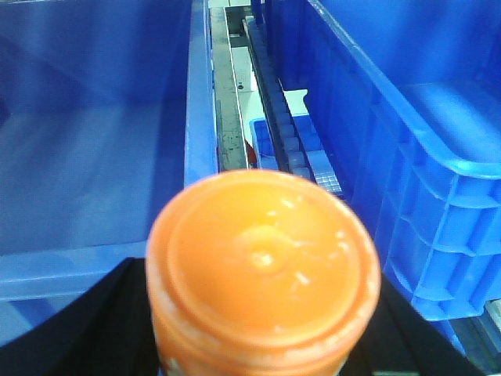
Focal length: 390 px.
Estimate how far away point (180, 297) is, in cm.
7.4
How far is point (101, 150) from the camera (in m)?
0.540
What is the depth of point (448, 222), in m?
0.262
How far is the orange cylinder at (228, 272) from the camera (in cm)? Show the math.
Physical size ≈ 4.8 cm
Edge pixels: (146, 272), (380, 272)
Apparent size = 380 − 146 = 234 px
Depth = focal length × physical size ÷ apparent size = 390 × 4.8 ÷ 234 = 8.0 cm
